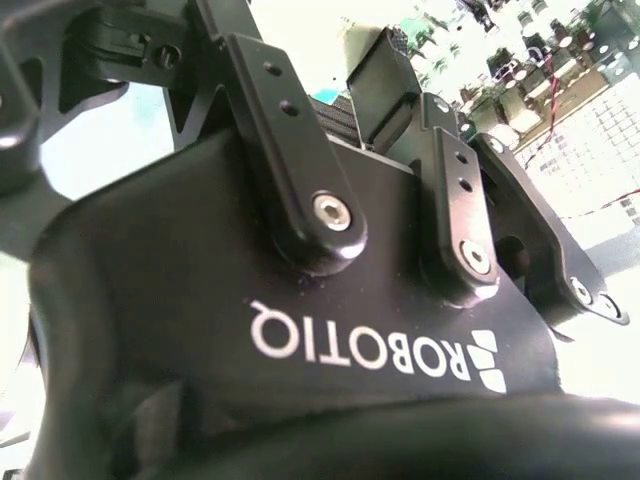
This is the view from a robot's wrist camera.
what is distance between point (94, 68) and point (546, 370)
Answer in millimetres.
145
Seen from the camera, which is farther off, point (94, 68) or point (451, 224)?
point (94, 68)
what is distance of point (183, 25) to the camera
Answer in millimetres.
113
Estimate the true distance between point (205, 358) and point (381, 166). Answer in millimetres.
67
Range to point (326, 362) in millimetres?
65
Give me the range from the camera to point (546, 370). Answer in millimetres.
89
